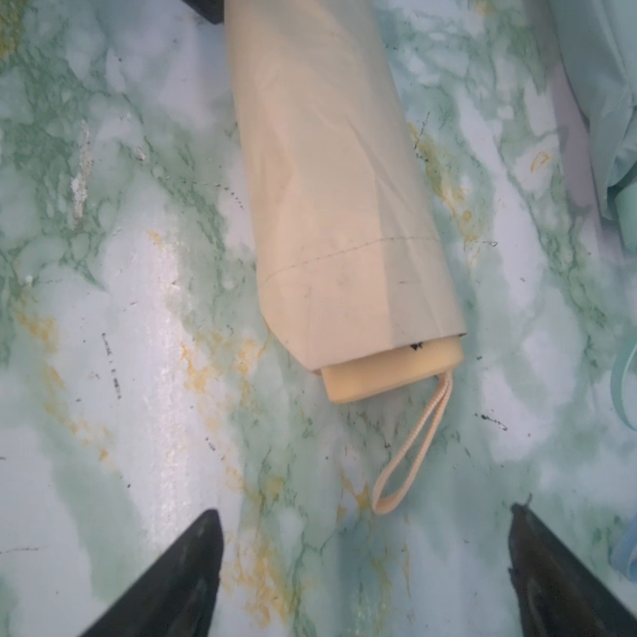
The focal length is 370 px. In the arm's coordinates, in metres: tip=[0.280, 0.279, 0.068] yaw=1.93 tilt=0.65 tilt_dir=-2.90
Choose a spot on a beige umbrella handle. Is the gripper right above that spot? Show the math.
Beige umbrella handle: pixel (391, 372)
Spot straight below the gripper: (344, 477)
Error right in the picture ≈ 0.011 m
Error up in the picture ≈ 0.039 m
Picture right, in the arm's axes = (cos(yaw), sin(yaw)) = (cos(1.93), sin(1.93)) = (-0.352, 0.936)
Picture up, in the arm's axes = (-sin(yaw), cos(yaw)) = (-0.936, -0.352)
Move = error right × picture right + error up × picture up = 0.011 × (-0.352, 0.936) + 0.039 × (-0.936, -0.352) = (-0.040, -0.003) m
New position = tip + move = (0.280, 0.279) + (-0.040, -0.003) = (0.240, 0.276) m
Distance to move = √((-0.040)² + (-0.003)²) = 0.040 m
Lined up (within 0.02 m)? 0.040 ≥ 0.02, so no
